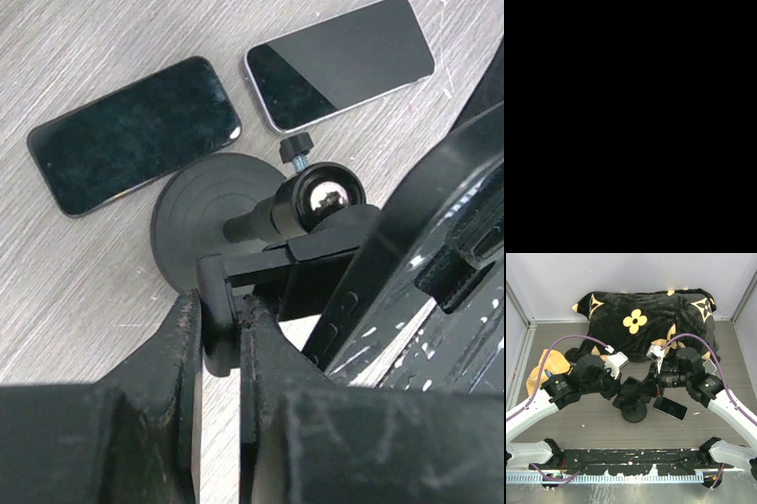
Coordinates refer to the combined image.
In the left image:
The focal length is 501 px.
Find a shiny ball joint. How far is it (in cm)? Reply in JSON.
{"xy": [320, 199], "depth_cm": 16.9}
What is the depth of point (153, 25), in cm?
37.8
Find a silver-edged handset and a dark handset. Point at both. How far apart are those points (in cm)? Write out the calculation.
Silver-edged handset: at (341, 61), depth ≈ 38.8 cm
Dark handset: at (134, 136), depth ≈ 36.4 cm
Difference across the image ≈ 16.9 cm
Depth difference = 38.8 - 36.4 = 2.4 cm
Straight-line distance = sqrt(difference across the image^2 + depth difference^2) = sqrt(16.9^2 + 2.4^2) = 17.1 cm
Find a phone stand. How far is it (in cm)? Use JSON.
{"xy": [280, 209], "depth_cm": 18.3}
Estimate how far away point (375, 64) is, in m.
0.391
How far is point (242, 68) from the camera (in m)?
0.386
